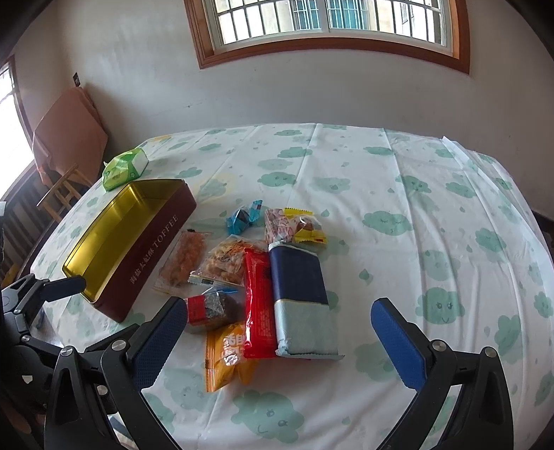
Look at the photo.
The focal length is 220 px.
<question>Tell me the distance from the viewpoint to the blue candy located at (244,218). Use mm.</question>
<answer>282</answer>
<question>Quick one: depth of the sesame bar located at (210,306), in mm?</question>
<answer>180</answer>
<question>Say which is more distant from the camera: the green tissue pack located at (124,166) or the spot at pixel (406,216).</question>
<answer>green tissue pack located at (124,166)</answer>
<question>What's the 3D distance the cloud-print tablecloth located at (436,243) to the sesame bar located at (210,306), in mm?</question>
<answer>276</answer>
